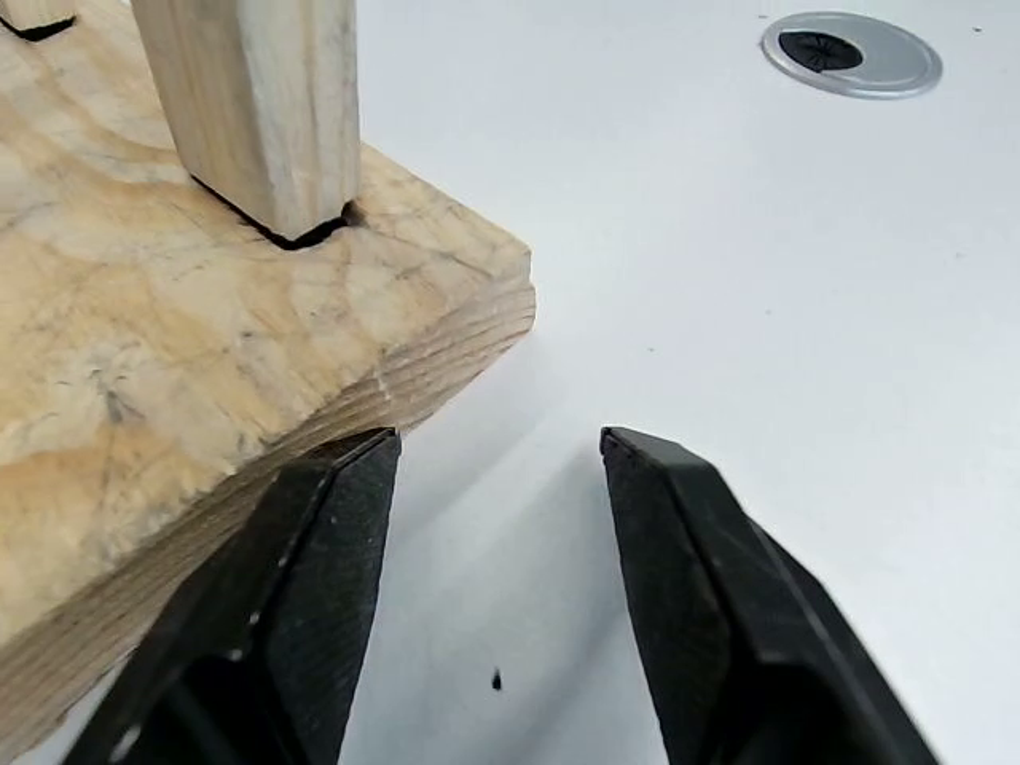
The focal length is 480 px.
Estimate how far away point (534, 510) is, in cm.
10.9
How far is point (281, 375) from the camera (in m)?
0.09
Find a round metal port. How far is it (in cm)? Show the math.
Location: (848, 54)
Endpoints: (762, 39), (941, 71)
Span in the image = sqrt((941 - 762)^2 + (71 - 39)^2) = 182 px
True span ≈ 7.1 cm
Depth = focal length * true span / span in the image = 480 * 7.1 / 182 = 18.7 cm
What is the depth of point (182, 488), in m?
0.08
